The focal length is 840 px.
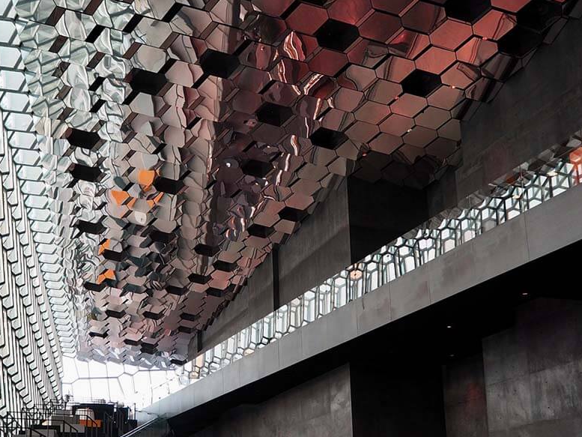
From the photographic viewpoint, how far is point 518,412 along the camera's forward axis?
19252mm

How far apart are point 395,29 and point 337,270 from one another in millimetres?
9652

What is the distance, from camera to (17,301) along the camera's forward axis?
34521mm

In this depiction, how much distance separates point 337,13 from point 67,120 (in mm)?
8901

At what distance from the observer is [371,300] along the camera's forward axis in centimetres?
2015

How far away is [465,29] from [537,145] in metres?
3.02

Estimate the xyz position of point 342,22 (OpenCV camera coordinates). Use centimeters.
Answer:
(106, -405, 1768)

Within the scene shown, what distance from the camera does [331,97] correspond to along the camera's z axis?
67.6ft

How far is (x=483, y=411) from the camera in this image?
23.2 meters

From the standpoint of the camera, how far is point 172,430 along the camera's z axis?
37.5 m

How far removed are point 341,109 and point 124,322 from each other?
2486 centimetres

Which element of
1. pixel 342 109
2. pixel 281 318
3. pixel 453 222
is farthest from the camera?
pixel 281 318

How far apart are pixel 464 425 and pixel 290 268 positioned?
8965mm

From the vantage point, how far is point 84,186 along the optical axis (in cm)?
2664

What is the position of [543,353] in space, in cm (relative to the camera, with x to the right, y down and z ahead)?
(554, 297, 1875)

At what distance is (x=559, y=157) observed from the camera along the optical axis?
48.3 feet

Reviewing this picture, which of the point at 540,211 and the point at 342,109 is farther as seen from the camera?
the point at 342,109

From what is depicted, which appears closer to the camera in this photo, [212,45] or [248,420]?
[212,45]

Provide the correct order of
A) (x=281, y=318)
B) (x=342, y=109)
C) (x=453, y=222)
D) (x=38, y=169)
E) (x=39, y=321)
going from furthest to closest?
1. (x=39, y=321)
2. (x=38, y=169)
3. (x=281, y=318)
4. (x=342, y=109)
5. (x=453, y=222)

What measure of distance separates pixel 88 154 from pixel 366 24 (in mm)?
10154

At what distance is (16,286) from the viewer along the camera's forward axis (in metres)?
34.4

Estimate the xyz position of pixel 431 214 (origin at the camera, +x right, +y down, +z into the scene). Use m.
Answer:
(4.19, -0.13, 25.59)

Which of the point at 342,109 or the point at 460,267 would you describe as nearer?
the point at 460,267
